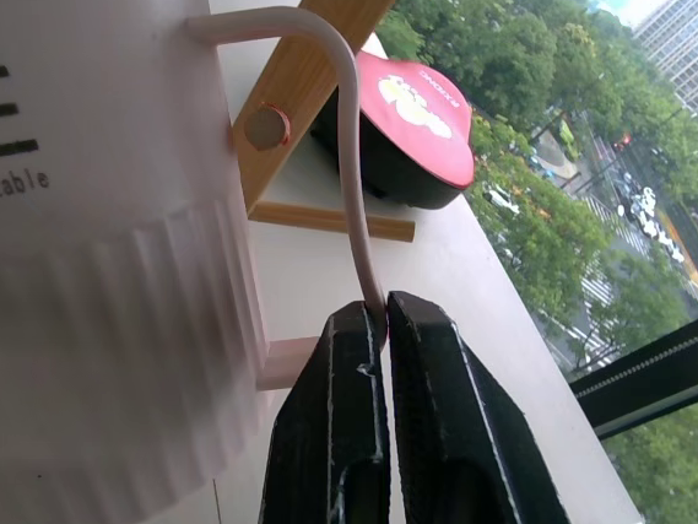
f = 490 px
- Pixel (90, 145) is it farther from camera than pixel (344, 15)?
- Nope
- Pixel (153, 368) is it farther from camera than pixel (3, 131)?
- Yep
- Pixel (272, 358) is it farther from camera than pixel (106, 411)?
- Yep
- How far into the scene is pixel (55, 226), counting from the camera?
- 2.7 inches
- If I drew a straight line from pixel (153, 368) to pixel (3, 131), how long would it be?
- 1.7 inches
